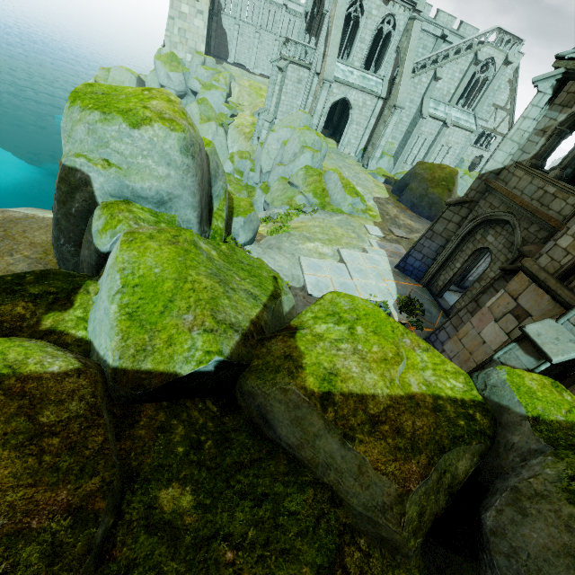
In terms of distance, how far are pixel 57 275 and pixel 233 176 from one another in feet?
92.7

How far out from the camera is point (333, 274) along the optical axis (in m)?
12.0

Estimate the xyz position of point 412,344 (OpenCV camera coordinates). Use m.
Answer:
(1.69, 0.77, 3.87)

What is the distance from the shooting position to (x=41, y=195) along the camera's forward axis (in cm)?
2536

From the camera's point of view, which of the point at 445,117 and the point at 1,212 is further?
the point at 445,117

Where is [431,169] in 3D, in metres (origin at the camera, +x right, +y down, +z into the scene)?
(11.68, -9.57, 23.28)

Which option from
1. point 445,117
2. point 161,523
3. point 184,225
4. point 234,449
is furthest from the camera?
point 445,117

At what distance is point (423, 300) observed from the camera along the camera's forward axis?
1241cm

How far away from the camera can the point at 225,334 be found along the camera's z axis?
3160mm

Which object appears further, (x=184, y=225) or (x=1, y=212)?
(x=1, y=212)

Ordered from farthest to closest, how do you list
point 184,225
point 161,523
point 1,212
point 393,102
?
point 393,102, point 1,212, point 184,225, point 161,523

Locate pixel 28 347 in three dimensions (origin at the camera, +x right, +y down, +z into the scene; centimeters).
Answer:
(-233, 54, 258)

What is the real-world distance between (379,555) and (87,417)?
284cm

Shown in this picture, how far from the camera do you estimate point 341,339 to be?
3521 millimetres

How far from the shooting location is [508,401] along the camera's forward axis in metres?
3.23

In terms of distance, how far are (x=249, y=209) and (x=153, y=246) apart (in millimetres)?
7197

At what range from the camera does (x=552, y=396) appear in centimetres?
328

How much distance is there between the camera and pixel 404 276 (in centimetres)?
1353

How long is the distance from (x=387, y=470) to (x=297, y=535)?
0.94 metres

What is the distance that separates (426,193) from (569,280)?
18197mm

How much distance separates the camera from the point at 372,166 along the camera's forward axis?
2841cm

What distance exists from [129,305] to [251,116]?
4155 cm

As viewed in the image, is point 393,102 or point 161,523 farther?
point 393,102
